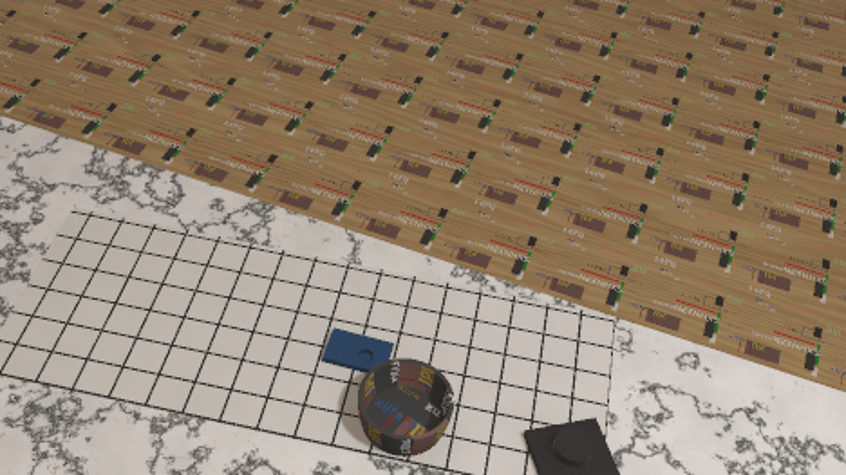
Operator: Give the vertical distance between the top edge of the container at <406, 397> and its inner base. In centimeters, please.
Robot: 3.6
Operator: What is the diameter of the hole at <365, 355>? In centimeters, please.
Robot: 1.7
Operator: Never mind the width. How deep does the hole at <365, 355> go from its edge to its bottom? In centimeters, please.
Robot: 0.7
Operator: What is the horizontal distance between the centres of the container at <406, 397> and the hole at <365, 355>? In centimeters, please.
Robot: 7.9
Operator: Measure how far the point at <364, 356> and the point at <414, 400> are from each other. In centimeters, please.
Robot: 7.2
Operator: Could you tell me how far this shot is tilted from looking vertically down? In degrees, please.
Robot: 43
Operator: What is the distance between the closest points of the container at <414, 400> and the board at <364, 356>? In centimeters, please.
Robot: 1.0
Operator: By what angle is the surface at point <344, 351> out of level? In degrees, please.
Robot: 1
